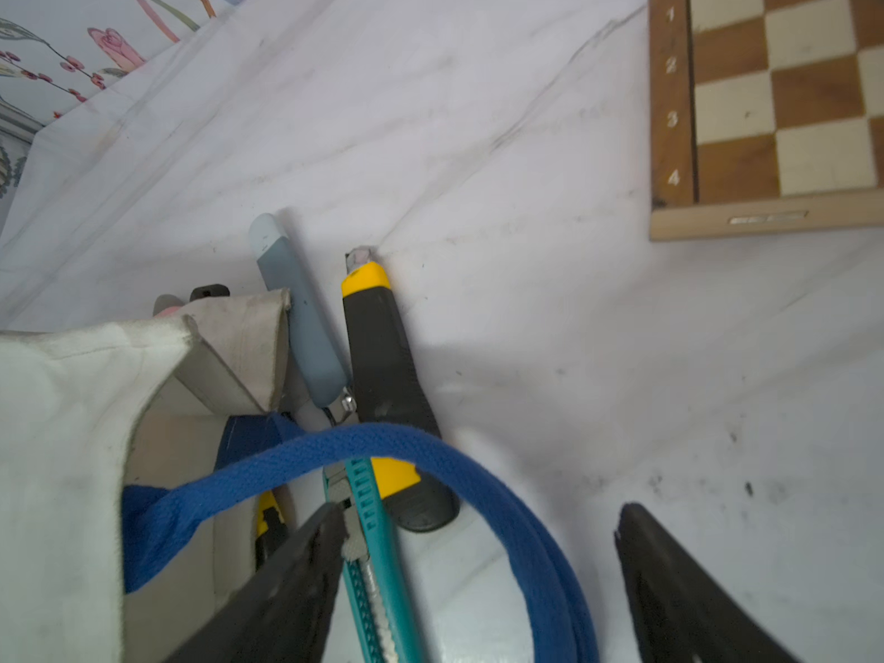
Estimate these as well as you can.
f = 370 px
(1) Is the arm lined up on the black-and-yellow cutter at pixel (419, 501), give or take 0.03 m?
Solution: no
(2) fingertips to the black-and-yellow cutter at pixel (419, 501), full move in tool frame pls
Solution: 0.029 m left, then 0.064 m down, then 0.058 m forward
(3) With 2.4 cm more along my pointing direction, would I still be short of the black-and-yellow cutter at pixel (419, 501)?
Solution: yes
